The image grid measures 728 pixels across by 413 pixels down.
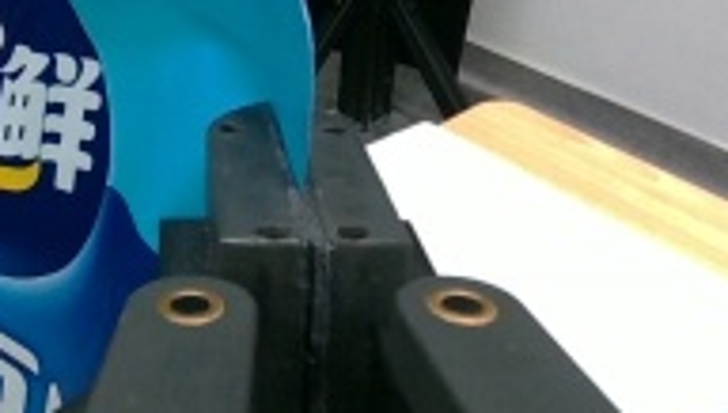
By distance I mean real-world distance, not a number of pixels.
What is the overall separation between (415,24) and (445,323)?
152.0 centimetres

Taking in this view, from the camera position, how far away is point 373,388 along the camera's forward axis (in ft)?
0.275

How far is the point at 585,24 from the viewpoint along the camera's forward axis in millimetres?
1627

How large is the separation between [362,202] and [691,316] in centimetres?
39.8

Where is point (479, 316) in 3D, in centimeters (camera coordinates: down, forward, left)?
(0.9, 7.3, -0.9)

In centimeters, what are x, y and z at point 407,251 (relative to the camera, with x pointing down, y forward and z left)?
(0.4, 8.1, -0.4)

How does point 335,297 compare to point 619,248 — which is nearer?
point 335,297

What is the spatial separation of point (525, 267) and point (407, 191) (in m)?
0.083

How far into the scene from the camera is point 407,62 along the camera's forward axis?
1.645 m

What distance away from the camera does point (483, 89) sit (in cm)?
182.0

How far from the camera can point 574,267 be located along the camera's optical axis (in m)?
0.469

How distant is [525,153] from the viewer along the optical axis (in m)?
0.574

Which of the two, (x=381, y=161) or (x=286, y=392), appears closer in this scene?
(x=286, y=392)

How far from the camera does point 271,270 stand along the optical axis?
79 mm

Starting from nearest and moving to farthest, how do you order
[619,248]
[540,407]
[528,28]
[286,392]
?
[540,407]
[286,392]
[619,248]
[528,28]

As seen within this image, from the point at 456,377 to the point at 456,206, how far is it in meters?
0.439

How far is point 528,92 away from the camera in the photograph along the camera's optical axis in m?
1.766

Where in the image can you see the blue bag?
(5,104)
